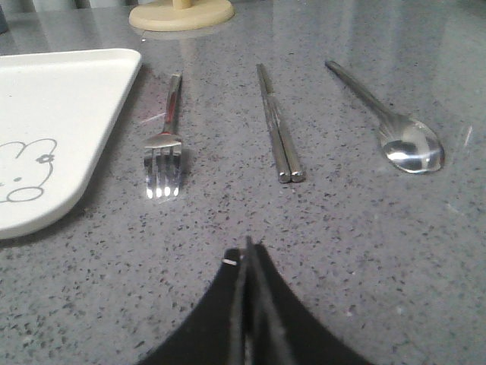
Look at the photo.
**Question:** Suppose two grippers wait at opposite side edges of the image. Which one, right or left, has the longer reach to the spoon handle at [343, 74]?
[A] right
[B] left
**Answer:** B

**Question:** If objects were handed over in order from the top of the image to the bottom, which of the fork-like handle at [175, 87] or the fork at [162, 146] would be handed over first?
[A] the fork
[B] the fork-like handle
**Answer:** B

**Question:** If a pan meant to centre the plate at [63, 98] went the wrong way, which edge of the view would the plate at [63, 98] drift toward, left or right?
[A] right
[B] left
**Answer:** B

**Question:** To approach the fork at [162, 146] from the side facing the spoon handle at [343, 74], do I come in from the left or right, in the camera view?
[A] right
[B] left
**Answer:** A

**Question:** Would it be wrong to say the gripper is to the right of the fork at [162, 146] in the wrist camera image?
[A] no
[B] yes
**Answer:** A

